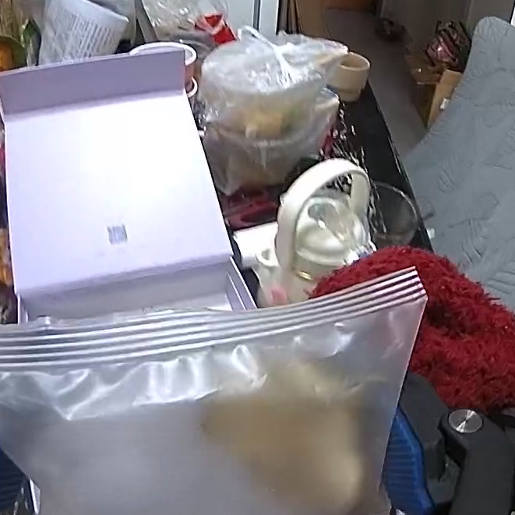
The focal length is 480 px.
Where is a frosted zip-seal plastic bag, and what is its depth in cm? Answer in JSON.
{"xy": [249, 439], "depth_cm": 8.1}
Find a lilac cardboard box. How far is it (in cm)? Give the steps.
Position in the image: (115, 217)
Edge pixels: (7, 197), (211, 180)
Size in pixels = sqrt((211 - 7)**2 + (197 - 180)**2) = 205 px
Real size ~ 22.2 cm
Depth = focal length * real size / size in pixels = 480 * 22.2 / 205 = 52.0 cm
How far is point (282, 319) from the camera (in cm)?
8.9
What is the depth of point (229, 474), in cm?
8.1
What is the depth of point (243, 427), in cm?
8.0
